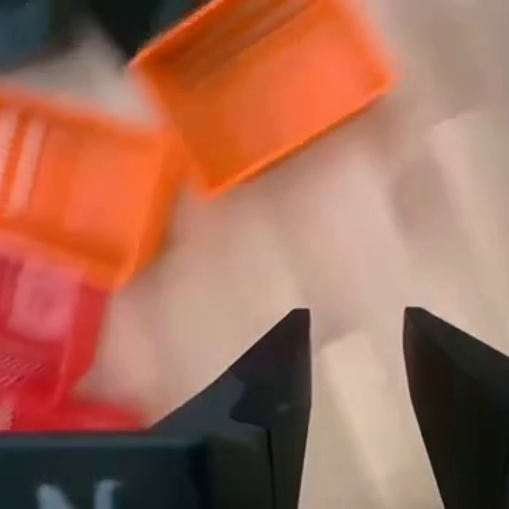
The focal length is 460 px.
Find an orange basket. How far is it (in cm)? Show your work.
Position in the image: (72, 178)
Edge pixels: (46, 256), (90, 113)
Span in the image = √((90 - 46)² + (256 - 113)²) = 150 px
Real span ≈ 11.9 cm
Depth = focal length × real span / span in the image = 460 × 11.9 / 150 = 36.5 cm
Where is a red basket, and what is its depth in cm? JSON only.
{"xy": [0, 311], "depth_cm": 41.4}
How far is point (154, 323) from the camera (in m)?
0.389
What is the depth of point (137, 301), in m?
0.391
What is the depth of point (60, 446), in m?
0.033
